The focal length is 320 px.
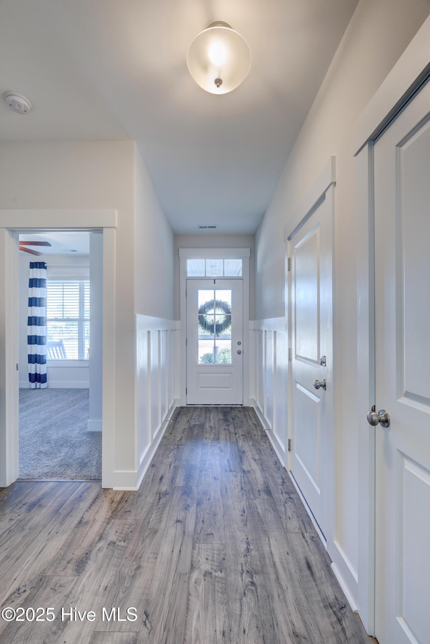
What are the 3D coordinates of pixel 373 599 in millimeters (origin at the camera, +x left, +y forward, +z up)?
(-594, 1185, -1038)

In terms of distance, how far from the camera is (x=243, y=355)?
4.65 metres

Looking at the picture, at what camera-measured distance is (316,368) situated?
187 cm

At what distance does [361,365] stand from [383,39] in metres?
1.17

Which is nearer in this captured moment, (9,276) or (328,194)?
(328,194)

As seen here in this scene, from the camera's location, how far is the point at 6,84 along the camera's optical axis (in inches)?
69.2

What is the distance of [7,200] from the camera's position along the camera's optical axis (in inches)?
90.8

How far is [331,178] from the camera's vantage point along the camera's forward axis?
5.03ft

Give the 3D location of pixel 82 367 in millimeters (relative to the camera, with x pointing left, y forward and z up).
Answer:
(2561, 6148, -893)

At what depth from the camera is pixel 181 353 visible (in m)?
4.66

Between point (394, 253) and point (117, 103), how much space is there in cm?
181

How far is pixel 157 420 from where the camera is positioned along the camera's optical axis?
3.16 metres

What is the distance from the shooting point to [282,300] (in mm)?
2717

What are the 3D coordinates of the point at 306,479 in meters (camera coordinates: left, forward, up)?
(-0.59, 2.04, -1.02)

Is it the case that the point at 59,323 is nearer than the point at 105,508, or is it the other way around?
the point at 105,508

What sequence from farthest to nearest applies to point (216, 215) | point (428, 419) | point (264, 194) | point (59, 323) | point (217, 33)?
1. point (59, 323)
2. point (216, 215)
3. point (264, 194)
4. point (217, 33)
5. point (428, 419)

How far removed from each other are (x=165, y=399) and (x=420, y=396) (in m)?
3.11

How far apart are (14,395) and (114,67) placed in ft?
7.35

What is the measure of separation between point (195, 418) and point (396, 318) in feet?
10.7

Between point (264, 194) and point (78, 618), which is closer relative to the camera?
point (78, 618)

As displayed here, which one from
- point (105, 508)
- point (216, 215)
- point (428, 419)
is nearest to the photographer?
point (428, 419)

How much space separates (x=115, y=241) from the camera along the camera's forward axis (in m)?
2.28

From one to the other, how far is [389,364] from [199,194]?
2.69m
